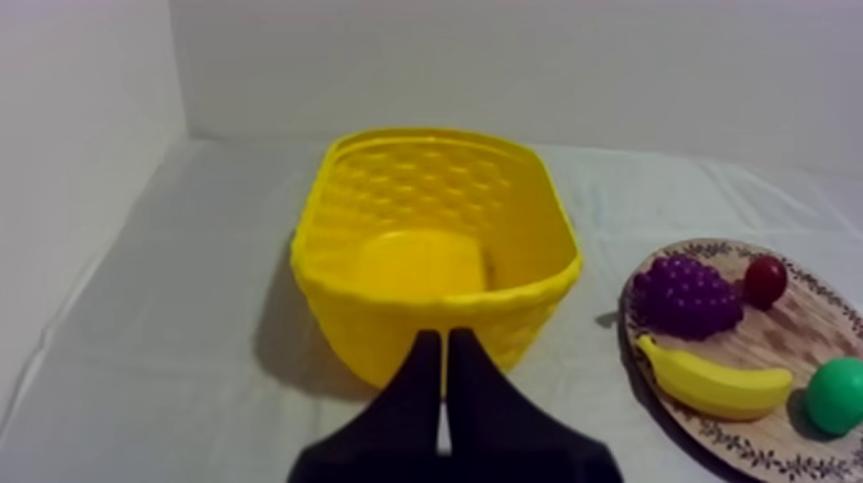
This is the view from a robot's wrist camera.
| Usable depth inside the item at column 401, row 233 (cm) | 11.3 cm |
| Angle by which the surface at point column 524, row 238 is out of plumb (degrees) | 13 deg |
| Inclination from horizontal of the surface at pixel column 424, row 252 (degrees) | 2 deg |
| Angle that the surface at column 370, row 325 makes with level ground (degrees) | 83 deg |
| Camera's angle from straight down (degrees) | 53 deg |
